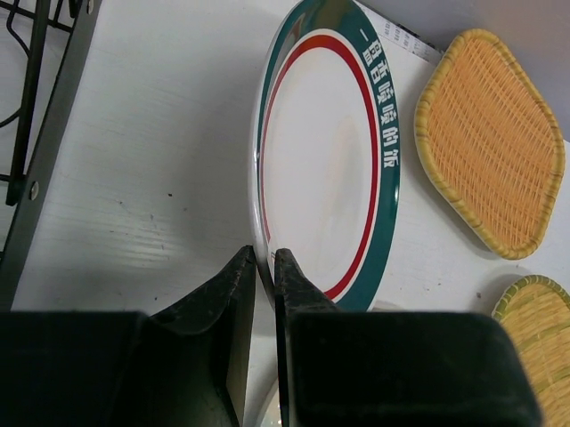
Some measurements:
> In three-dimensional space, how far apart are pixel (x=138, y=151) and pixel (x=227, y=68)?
around 8.7 centimetres
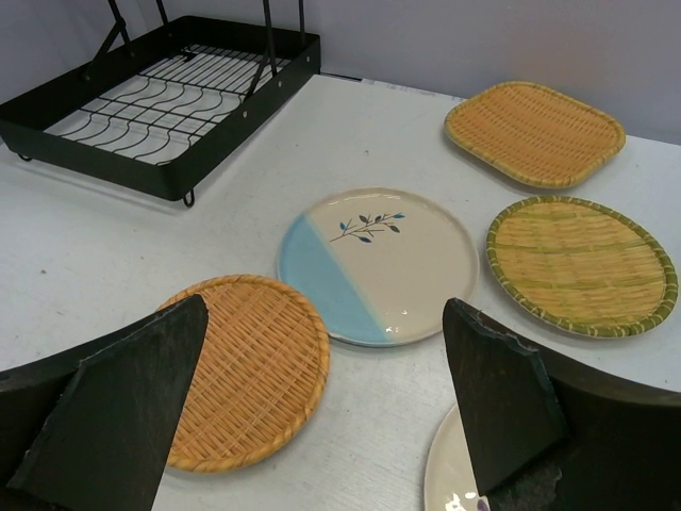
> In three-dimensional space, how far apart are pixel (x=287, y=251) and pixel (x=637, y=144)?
around 49.8 centimetres
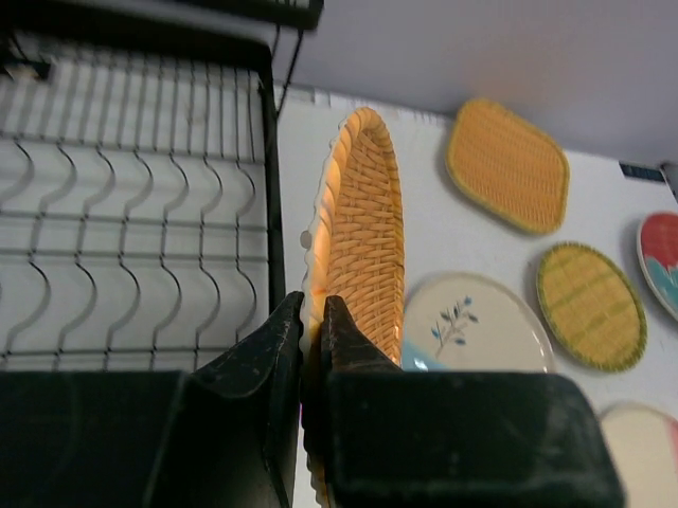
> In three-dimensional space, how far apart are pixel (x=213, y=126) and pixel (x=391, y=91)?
around 27.3 centimetres
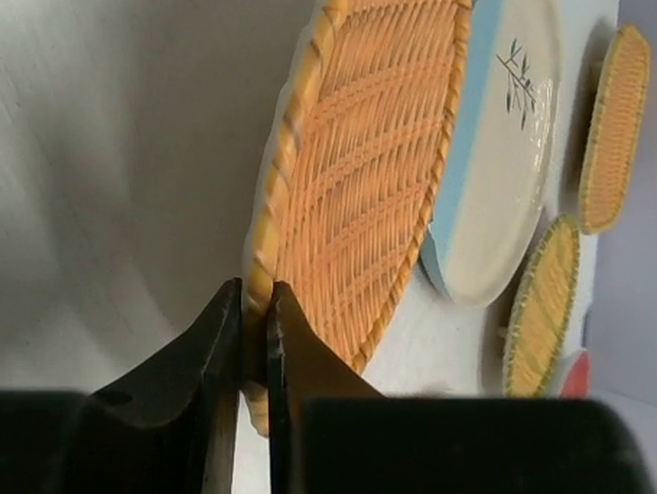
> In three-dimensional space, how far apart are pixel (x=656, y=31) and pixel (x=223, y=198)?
around 61.2 centimetres
